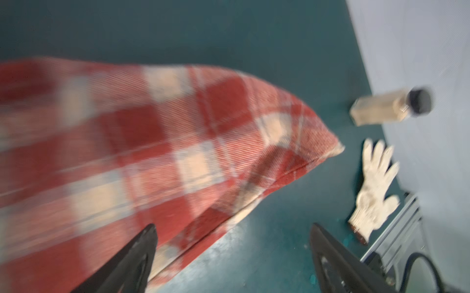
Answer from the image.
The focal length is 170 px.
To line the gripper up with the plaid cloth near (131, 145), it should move 107 mm to the left and 5 mm up.
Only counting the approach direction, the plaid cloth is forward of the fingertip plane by 97 mm.
